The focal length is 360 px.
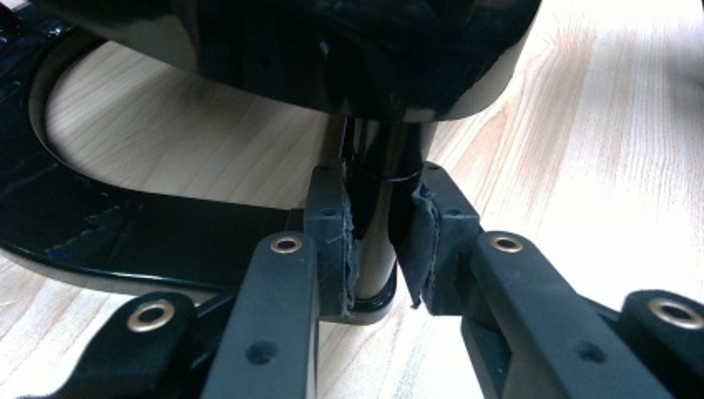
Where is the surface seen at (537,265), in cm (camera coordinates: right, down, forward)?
(3.6, 1.3, 7.0)

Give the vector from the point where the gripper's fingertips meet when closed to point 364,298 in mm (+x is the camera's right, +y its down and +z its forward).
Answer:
(-6, 29, 3)

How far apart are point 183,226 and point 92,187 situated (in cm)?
4.8

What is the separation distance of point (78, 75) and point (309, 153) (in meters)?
0.151

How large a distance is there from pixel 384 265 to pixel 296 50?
6.7 cm

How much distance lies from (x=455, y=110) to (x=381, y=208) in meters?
0.035

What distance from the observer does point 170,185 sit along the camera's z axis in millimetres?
167

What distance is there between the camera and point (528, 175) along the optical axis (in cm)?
18.6

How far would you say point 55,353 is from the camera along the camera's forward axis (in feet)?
0.397

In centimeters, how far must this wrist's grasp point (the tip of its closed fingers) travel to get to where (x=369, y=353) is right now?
5.6

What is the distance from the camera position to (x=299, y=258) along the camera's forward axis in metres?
0.072

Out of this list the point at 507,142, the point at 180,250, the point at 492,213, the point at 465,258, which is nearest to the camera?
the point at 465,258

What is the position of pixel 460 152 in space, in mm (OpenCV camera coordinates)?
(58, -25, 192)

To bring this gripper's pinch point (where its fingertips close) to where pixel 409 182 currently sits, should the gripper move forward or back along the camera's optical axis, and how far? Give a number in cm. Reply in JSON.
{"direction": "back", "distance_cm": 2.1}

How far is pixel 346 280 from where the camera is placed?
8.9cm

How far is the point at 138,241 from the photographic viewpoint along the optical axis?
0.126 metres

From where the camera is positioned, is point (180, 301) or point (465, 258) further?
point (465, 258)

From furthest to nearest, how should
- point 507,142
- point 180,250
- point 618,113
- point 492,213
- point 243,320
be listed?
point 618,113 > point 507,142 > point 492,213 > point 180,250 > point 243,320

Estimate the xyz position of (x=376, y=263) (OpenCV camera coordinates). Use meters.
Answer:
(0.007, 0.018, 0.104)

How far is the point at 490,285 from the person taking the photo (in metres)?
0.068

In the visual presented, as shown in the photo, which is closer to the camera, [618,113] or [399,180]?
[399,180]

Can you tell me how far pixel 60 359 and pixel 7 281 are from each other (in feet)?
0.135

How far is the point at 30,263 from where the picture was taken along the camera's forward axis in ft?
0.386

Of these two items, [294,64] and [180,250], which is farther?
[180,250]

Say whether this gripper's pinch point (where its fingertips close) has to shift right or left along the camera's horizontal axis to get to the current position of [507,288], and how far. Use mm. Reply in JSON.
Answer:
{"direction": "right", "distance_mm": 17}

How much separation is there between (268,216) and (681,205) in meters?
0.204

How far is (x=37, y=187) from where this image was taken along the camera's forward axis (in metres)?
0.140
